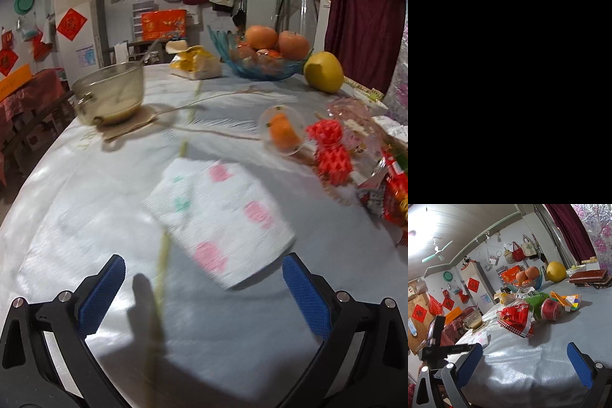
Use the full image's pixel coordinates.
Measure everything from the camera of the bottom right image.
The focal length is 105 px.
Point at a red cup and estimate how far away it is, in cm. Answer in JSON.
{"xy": [550, 309], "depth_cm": 22.7}
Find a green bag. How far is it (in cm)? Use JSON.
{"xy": [536, 302], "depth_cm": 25.3}
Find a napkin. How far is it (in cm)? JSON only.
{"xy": [479, 336], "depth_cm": 37.1}
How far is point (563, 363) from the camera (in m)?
0.130
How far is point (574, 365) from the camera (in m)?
0.089
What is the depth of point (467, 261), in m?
2.206
